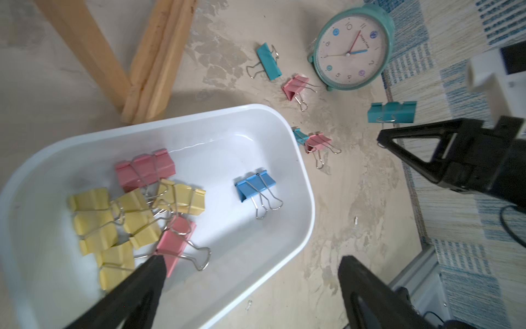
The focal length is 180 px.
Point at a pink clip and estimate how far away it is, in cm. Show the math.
Pixel: (141, 172)
Opposite edges: (140, 155), (150, 184)
Span in pixels = sqrt((150 - 140)^2 + (184 - 155)^2) = 31 px
Physical span: about 3.0 cm
Depth = focal length * physical span / span in pixels = 180 * 3.0 / 31 = 17.4 cm
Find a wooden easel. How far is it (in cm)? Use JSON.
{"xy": [137, 91], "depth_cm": 16.2}
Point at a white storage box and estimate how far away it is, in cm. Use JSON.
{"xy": [222, 144], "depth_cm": 24.3}
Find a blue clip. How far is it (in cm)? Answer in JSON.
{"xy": [267, 61], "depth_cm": 29.4}
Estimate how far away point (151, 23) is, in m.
0.179
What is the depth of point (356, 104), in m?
0.426
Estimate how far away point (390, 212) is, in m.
0.430
